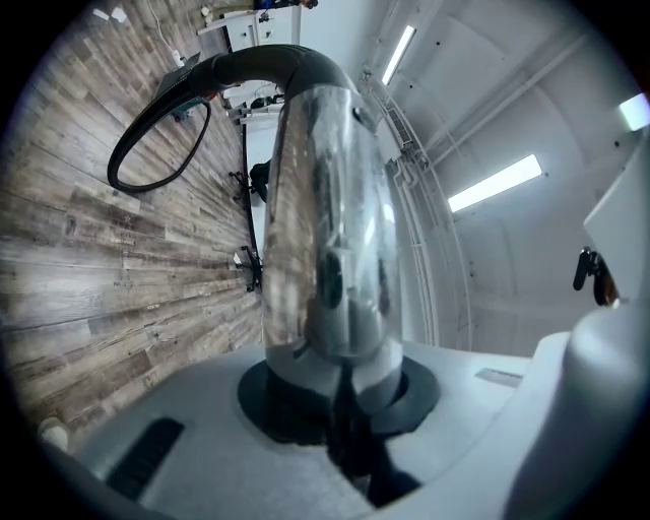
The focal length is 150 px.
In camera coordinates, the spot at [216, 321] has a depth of 1.16 m.
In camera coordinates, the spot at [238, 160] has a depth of 2.20 m.
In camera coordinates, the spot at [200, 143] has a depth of 1.09 m.
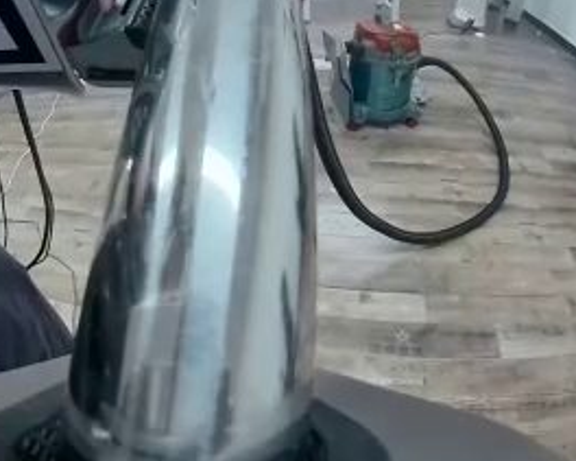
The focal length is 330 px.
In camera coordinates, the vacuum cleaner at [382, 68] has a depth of 1.32 m.
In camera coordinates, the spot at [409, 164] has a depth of 1.39 m.
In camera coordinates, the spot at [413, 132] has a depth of 1.53 m.
